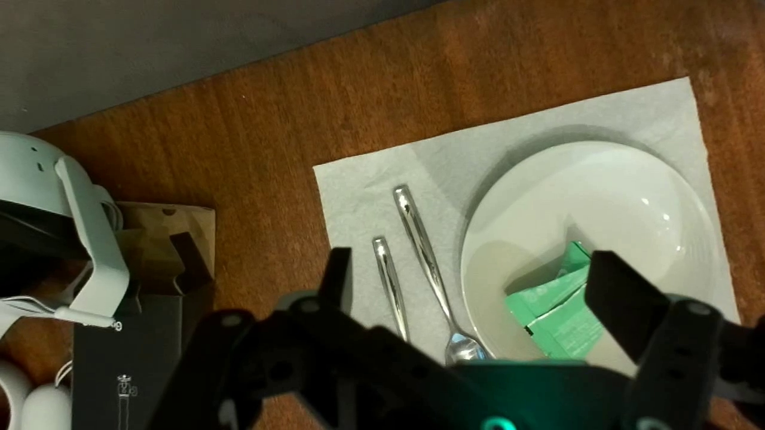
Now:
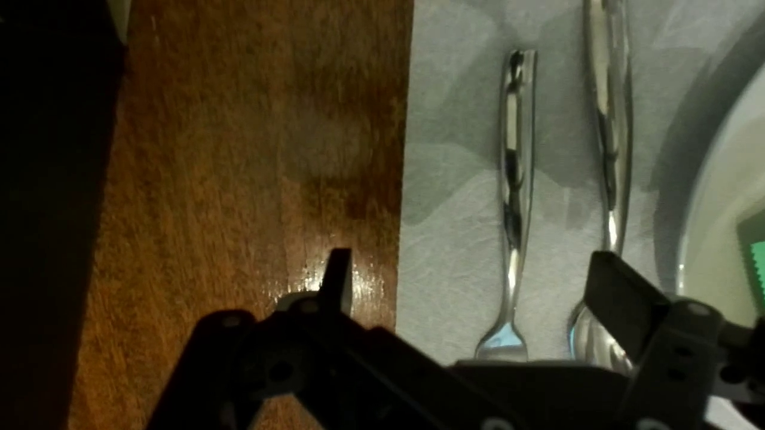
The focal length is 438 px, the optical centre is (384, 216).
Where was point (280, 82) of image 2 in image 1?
[279, 277]
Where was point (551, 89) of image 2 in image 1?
[396, 251]
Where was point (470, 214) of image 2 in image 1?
[378, 314]
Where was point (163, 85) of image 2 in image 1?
[231, 290]
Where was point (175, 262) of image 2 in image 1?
hidden
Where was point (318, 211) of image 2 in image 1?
hidden
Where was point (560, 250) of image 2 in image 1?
[425, 322]
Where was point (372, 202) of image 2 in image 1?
hidden
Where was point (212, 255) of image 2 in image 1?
hidden
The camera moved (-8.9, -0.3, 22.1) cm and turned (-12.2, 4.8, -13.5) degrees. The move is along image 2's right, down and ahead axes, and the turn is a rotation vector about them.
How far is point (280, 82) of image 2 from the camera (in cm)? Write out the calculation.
Same point in image 1: (279, 277)
Lens distortion: small
Corrected for the turn = (279, 277) rotated by (12.2, -4.8, 13.5) degrees = (239, 153)
Disparity in y = 153 - 82 = 71 px
Pixels from centre = 153 - 216 = -63 px
Depth = (focal length * move down - pixels from centre * move ahead) / disparity = (438 * (-0.3) - (-63) * 22.1) / 71 = (-131.4 - (-1392.3)) / 71 = 1260.9 / 71 = 17.8 cm
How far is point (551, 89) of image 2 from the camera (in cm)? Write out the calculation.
Same point in image 1: (396, 251)
Lens distortion: small
Corrected for the turn = (396, 251) rotated by (12.2, -4.8, 13.5) degrees = (362, 156)
Disparity in x = 362 - 551 = -189 px
Pixels from centre = 362 - 384 = -22 px
Depth = (focal length * move right - pixels from centre * move ahead) / disparity = (438 * (-8.9) - (-22) * 22.1) / (-189) = (-3898.2 - (-486.2)) / (-189) = -3412 / (-189) = 18.1 cm
